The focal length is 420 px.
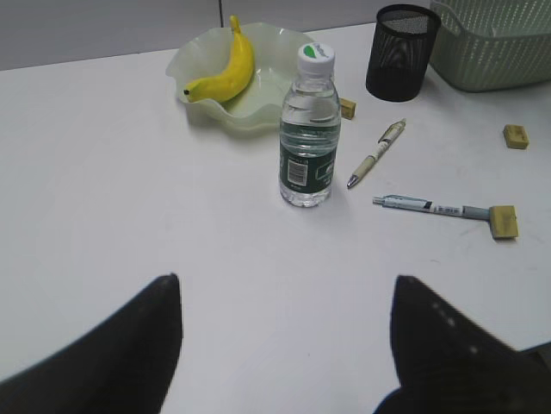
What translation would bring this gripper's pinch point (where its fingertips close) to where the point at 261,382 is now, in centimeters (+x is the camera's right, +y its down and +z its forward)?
(-1.4, 12.0, 21.9)

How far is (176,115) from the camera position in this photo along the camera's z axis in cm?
57.0

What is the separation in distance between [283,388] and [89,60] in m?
0.564

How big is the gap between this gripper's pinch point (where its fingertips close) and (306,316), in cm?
27.0

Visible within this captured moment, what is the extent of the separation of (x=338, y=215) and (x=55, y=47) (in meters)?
0.499

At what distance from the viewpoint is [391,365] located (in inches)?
13.74

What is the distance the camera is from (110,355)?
0.078 metres

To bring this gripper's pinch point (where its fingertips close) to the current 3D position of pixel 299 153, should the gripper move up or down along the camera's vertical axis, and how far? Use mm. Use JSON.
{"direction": "up", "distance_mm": 67}

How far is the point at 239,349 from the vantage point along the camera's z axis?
0.357m

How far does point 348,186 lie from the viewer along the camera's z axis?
1.571ft

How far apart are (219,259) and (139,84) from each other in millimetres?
333

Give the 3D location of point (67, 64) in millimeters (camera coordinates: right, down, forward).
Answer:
(-318, -193, 652)

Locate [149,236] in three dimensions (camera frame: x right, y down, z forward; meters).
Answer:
(-0.130, 0.047, 0.435)

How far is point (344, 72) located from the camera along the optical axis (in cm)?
64.2

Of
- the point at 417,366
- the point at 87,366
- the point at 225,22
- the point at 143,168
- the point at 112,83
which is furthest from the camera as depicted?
the point at 225,22

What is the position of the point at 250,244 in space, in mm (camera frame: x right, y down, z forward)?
(-25, 54, 429)

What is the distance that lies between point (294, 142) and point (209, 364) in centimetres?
20.6

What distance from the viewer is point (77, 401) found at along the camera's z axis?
6.4cm

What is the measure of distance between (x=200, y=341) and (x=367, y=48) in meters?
0.528

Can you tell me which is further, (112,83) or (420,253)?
(112,83)

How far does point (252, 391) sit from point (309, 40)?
0.456m

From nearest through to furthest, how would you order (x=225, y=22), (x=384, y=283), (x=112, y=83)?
(x=384, y=283) < (x=112, y=83) < (x=225, y=22)

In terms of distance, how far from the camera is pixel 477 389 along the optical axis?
72mm

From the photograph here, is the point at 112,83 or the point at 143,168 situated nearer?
the point at 143,168

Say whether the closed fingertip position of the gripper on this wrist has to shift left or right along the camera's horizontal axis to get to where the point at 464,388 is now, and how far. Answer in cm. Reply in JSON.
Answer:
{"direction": "right", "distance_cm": 3.2}

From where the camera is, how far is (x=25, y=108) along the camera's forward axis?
57.9 centimetres

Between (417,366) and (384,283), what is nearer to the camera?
(417,366)
